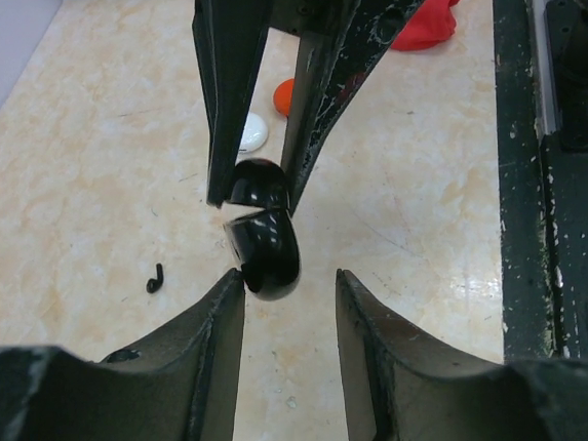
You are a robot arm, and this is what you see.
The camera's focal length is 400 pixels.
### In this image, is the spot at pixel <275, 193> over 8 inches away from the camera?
no

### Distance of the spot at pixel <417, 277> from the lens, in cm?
approximately 35.6 centimetres

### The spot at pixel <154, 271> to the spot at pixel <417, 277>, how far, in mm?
approximately 266 millimetres

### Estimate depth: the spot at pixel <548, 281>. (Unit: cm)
approximately 33.7 centimetres

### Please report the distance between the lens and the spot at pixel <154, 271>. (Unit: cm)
approximately 42.2 centimetres

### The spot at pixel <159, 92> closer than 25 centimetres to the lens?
no

